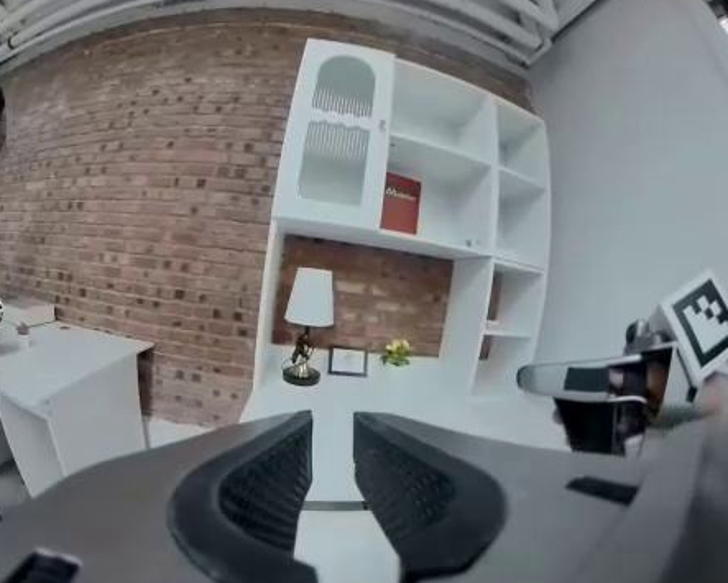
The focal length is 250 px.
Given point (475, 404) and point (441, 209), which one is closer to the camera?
point (475, 404)

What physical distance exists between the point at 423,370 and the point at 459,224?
2.070 ft

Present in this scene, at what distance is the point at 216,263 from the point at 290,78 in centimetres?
93.9

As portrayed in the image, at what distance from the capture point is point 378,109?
2.206 ft

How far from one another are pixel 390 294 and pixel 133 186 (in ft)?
4.163

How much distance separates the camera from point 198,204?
87.1 cm

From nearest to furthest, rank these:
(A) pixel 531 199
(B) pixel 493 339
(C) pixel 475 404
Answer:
(C) pixel 475 404 < (A) pixel 531 199 < (B) pixel 493 339

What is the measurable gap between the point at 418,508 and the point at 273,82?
1.408m

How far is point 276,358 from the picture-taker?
0.858m

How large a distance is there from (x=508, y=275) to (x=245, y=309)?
1.155 metres

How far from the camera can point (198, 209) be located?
87.2cm

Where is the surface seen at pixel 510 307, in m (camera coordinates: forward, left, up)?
(1.032, -0.649, -0.073)

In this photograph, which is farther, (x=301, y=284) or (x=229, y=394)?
(x=229, y=394)

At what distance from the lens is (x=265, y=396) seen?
0.650 meters

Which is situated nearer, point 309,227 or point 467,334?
point 309,227

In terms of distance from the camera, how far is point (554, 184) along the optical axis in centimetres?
118.6

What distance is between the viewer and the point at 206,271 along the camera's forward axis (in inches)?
35.34

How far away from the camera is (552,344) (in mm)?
1154

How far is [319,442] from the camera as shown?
494 mm

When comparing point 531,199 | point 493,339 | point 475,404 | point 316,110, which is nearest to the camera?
point 316,110

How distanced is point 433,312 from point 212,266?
97.7cm

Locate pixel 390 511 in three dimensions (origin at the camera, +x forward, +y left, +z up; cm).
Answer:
(8.1, -1.3, -8.9)

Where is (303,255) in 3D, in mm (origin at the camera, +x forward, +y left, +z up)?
(974, 245, 148)
